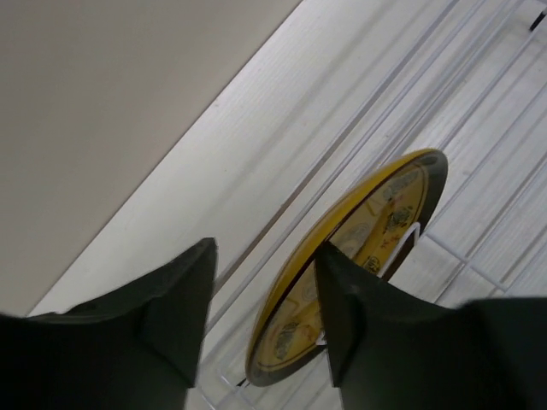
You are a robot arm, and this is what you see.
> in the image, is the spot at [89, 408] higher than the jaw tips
No.
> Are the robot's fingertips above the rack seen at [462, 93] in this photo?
No.
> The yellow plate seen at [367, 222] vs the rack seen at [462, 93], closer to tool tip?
The yellow plate.
